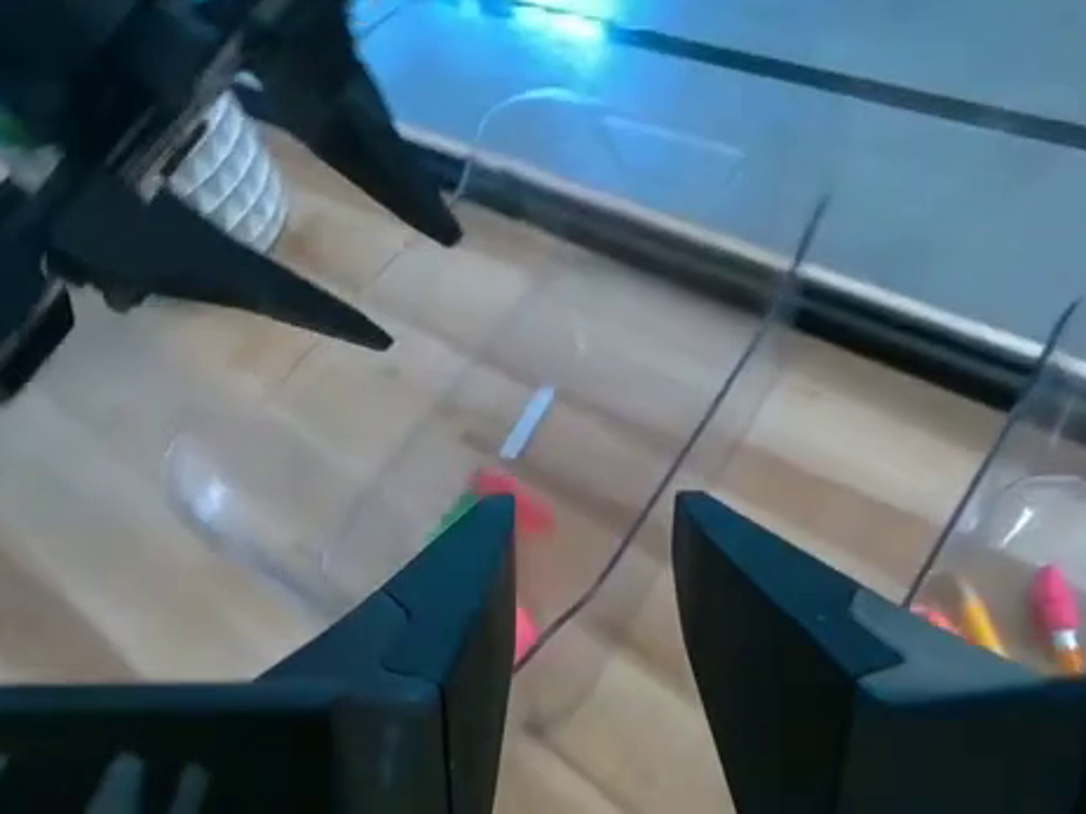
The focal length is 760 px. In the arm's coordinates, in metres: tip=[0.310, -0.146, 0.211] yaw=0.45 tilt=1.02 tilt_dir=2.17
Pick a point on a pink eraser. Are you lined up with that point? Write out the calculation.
Pink eraser: at (1056, 606)
Spot straight below the gripper: (700, 798)
Offset right in the image ~ 0.141 m
Offset up in the image ~ 0.058 m
Image right, in the arm's axes = (cos(yaw), sin(yaw)) = (cos(0.45), sin(0.45)) = (0.900, 0.435)
Image up, in the arm's axes = (-sin(yaw), cos(yaw)) = (-0.435, 0.900)
Move = offset right * image right + offset up * image up = 0.141 * (0.900, 0.435) + 0.058 * (-0.435, 0.900) = (0.102, 0.114) m
New position = tip + move = (0.310, -0.146) + (0.102, 0.114) = (0.412, -0.032) m
Length of the move = sqrt(0.102**2 + 0.114**2) = 0.153 m
Lined up (within 0.02 m)? 0.153 >= 0.02, so no
